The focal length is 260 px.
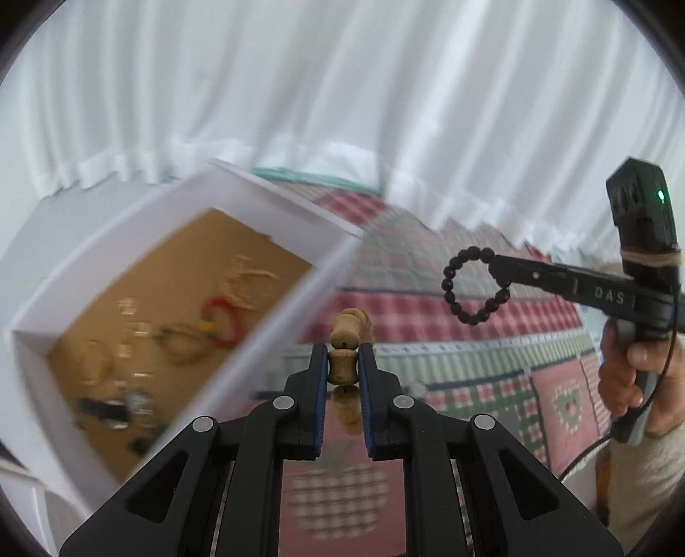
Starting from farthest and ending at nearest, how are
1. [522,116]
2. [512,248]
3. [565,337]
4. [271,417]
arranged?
[512,248]
[565,337]
[522,116]
[271,417]

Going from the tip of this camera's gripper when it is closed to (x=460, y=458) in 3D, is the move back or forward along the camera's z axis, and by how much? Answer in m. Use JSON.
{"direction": "back", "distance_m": 0.072}

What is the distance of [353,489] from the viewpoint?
23.6 centimetres

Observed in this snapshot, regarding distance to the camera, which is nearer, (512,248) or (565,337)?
(565,337)

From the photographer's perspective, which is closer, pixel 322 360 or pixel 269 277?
pixel 322 360

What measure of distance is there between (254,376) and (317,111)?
0.49 meters

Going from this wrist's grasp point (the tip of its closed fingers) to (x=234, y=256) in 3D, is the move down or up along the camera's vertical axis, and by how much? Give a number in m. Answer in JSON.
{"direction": "up", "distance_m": 0.079}

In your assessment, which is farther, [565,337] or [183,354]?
[565,337]

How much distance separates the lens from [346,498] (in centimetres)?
22.8

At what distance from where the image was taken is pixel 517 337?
0.43 metres

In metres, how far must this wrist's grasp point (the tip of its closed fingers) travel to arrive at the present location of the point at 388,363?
0.24

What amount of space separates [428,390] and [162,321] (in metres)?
0.39

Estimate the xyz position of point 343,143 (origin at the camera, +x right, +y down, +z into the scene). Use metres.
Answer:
(0.008, -0.327, 0.557)

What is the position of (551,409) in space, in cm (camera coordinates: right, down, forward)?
(40.3, 24.1, 33.9)

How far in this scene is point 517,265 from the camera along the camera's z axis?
16.9 cm

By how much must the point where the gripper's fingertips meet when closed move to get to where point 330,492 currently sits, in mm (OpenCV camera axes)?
(-11, 202, 101)

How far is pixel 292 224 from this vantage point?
0.40 m

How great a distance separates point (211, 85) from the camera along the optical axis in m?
0.36

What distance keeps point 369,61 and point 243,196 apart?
371 mm

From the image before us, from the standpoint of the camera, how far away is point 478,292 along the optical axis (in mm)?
486

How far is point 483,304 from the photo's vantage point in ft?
1.54

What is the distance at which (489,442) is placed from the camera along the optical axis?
0.168 ft

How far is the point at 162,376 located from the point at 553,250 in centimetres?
110.3

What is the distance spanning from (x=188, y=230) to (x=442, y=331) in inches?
18.86

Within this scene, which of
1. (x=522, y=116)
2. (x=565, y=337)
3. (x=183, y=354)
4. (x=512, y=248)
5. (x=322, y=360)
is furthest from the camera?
(x=512, y=248)

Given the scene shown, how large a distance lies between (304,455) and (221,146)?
611mm

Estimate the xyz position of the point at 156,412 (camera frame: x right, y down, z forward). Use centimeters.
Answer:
(-22.3, 15.7, 23.5)
